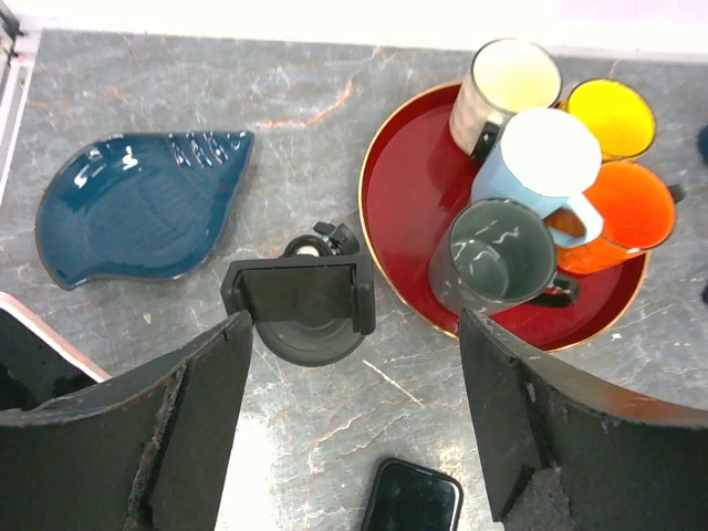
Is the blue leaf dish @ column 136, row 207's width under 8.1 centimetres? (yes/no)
No.
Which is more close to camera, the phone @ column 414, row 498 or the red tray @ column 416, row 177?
The phone.
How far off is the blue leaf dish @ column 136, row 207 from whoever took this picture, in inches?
16.0 inches.
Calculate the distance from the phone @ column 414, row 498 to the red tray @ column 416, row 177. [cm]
30.6 centimetres.
